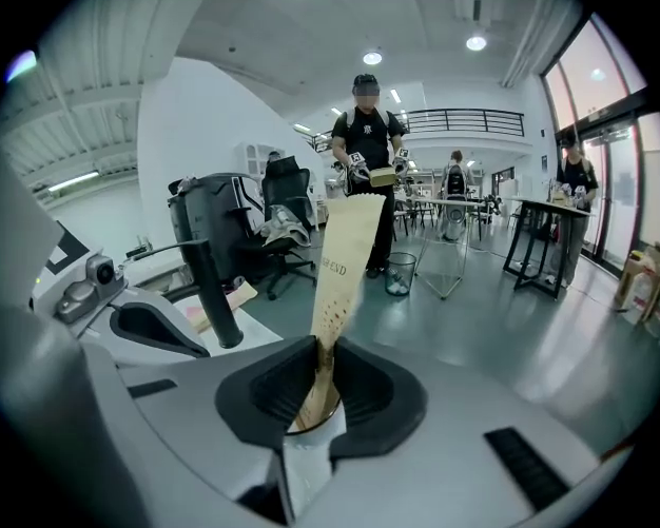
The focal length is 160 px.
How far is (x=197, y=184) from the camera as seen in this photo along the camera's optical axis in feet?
3.235

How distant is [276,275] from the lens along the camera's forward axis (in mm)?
1321

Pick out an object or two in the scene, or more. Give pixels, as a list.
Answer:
- cup (309, 422)
- packet (345, 259)

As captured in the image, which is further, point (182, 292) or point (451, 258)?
point (451, 258)

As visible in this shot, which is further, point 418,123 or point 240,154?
point 418,123

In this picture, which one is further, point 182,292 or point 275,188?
point 275,188

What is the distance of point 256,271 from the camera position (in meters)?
1.495

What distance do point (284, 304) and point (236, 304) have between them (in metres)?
0.874

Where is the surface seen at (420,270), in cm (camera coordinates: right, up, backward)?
(85.6, -6.3, -139.9)

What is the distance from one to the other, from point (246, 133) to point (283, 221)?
2.515 meters

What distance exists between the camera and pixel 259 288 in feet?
4.534

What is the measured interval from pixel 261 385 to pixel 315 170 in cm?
462.0

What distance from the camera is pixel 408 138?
12.519 feet

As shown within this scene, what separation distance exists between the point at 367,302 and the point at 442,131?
220.43 inches

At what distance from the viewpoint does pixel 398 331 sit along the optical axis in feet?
2.612

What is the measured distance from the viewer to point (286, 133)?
289.2 centimetres

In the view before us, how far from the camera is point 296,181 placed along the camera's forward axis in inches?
52.45

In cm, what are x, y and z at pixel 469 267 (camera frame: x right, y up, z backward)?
(143.3, -3.9, -133.2)
